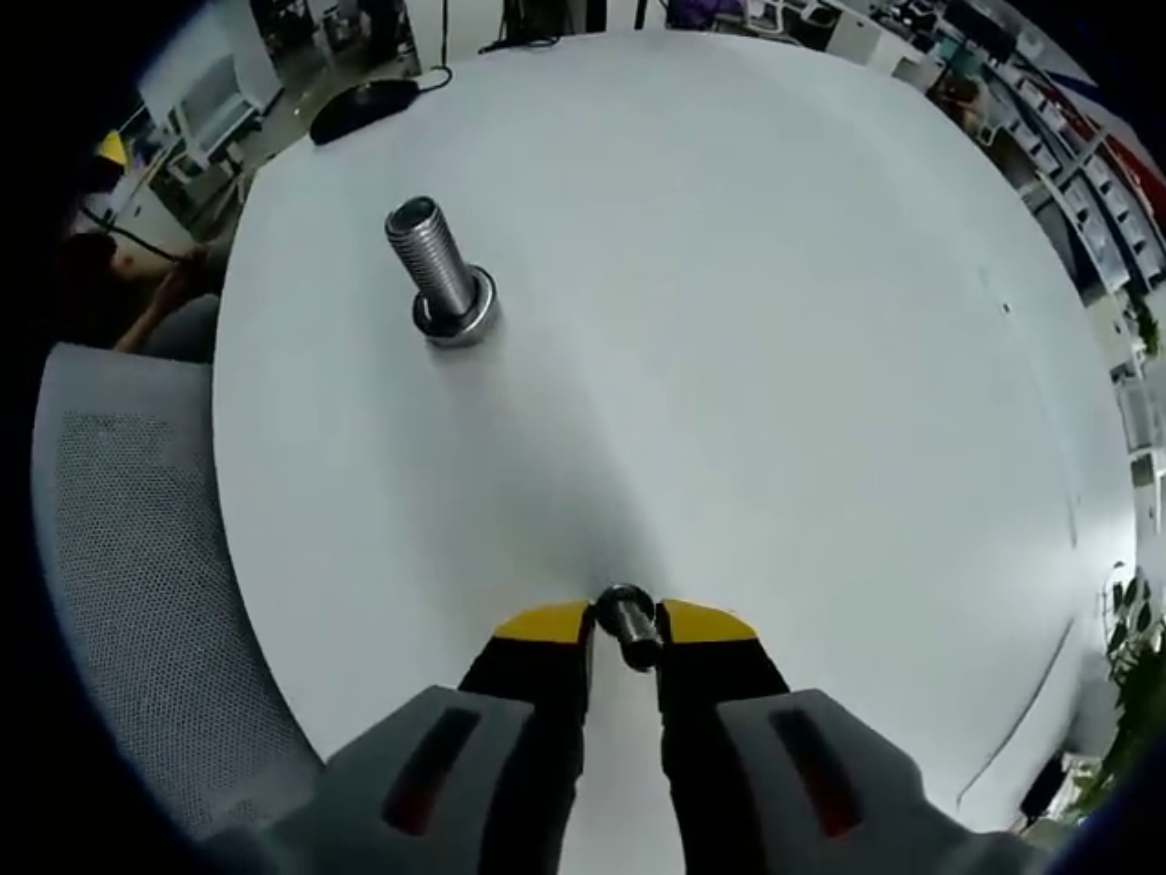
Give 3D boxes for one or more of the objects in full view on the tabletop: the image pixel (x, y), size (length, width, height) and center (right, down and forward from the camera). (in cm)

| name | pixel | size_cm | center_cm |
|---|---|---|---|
| large silver metal bolt | [456, 301] | [3.4, 2.6, 6.7] | [-5.2, -5.3, 12.6] |

